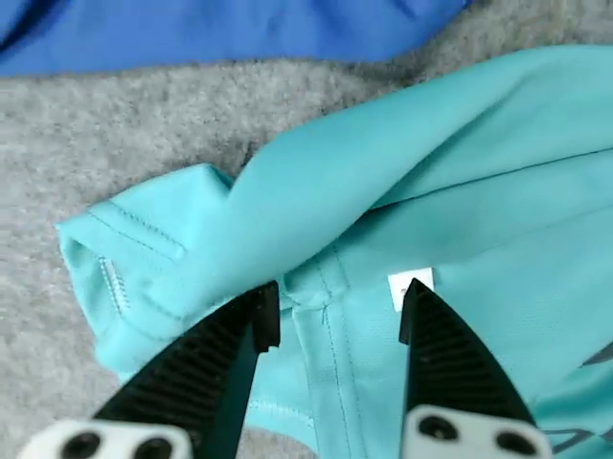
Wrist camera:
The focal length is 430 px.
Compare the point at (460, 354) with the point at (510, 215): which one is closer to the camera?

the point at (460, 354)

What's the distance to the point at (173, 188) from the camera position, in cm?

roughly 14.1 centimetres

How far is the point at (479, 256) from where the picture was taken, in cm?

roughly 14.8 centimetres

